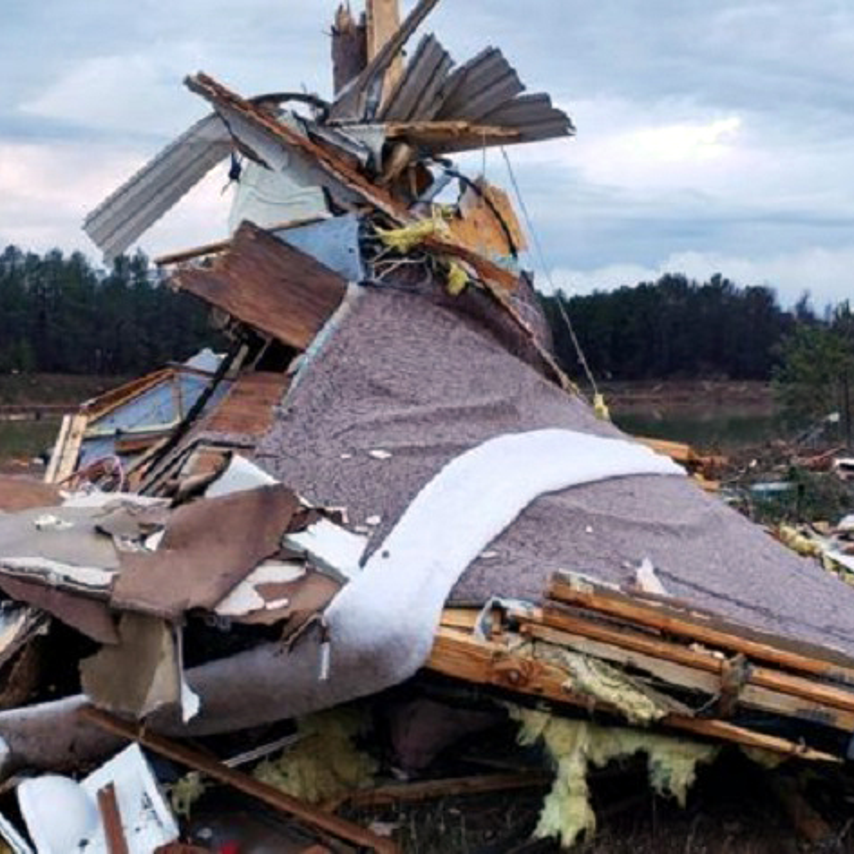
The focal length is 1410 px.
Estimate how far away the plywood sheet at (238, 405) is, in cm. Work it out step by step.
Edge pixels: (198, 425), (288, 378)
True span ≈ 42.5 cm
Span in the image = √((288 − 198)² + (425 − 378)²) = 102 px
Depth = focal length × true span ÷ span in the image = 1410 × 42.5 ÷ 102 = 587.5 cm
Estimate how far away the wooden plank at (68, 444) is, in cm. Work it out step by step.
Edge pixels: (74, 413), (57, 483)
True span ≈ 37.5 cm
Span in the image = √((74 − 57)² + (483 − 413)²) = 72 px
Depth = focal length × true span ÷ span in the image = 1410 × 37.5 ÷ 72 = 734.4 cm
